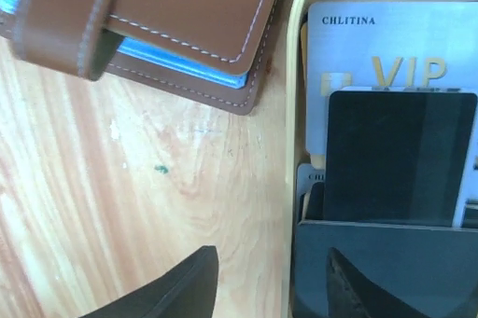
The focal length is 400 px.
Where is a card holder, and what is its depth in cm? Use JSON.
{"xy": [209, 23], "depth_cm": 11.9}
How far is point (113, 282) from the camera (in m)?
0.210
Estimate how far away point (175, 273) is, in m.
0.112
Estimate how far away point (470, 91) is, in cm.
14.3
